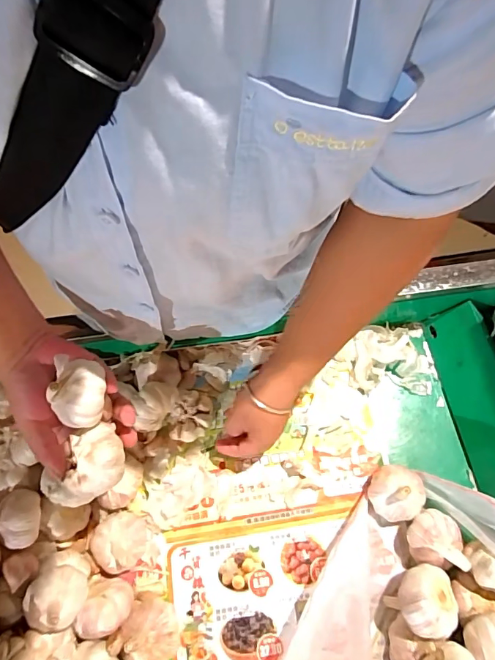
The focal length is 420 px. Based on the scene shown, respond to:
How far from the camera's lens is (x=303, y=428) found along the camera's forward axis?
0.504 meters

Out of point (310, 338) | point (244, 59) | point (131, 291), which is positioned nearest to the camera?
point (244, 59)

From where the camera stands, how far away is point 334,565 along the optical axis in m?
0.430

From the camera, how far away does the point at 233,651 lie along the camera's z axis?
0.425 metres

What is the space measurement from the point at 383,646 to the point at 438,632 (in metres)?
0.070

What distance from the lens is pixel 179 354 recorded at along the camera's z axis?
525 mm

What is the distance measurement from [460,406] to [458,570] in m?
0.170

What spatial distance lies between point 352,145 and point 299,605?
0.442 meters

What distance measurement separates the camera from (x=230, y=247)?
0.829 ft

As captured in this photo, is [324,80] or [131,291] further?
[131,291]

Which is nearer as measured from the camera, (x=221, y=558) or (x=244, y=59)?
(x=244, y=59)

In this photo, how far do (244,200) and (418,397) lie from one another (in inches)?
15.74

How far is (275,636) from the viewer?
0.429m

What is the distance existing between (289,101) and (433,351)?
44.4 centimetres

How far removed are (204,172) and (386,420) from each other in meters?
0.404

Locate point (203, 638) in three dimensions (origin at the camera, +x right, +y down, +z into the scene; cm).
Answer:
(-4.3, 30.4, 43.0)

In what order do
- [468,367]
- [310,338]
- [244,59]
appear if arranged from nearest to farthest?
[244,59] → [310,338] → [468,367]

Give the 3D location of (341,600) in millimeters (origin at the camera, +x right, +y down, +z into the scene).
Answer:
(90, 256, 413)

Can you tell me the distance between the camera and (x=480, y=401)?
0.482 meters

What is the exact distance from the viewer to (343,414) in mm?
512

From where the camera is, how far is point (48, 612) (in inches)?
14.66

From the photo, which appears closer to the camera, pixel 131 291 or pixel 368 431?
pixel 131 291

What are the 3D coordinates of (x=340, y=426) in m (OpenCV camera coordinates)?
(0.110, 0.113, 0.506)
